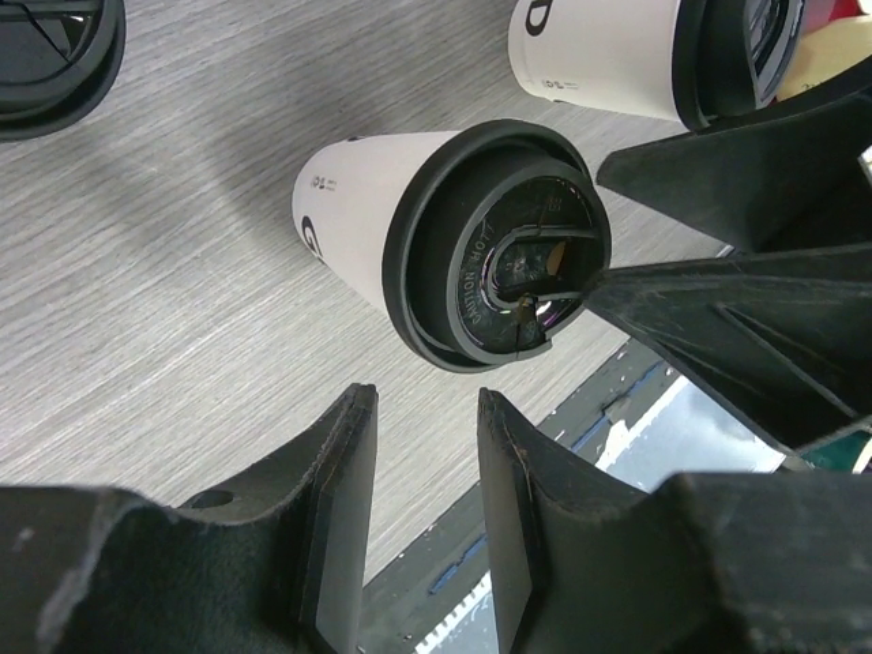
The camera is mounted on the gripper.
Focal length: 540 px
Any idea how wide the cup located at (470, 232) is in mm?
108 millimeters

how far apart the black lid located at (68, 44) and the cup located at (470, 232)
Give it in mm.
129 millimeters

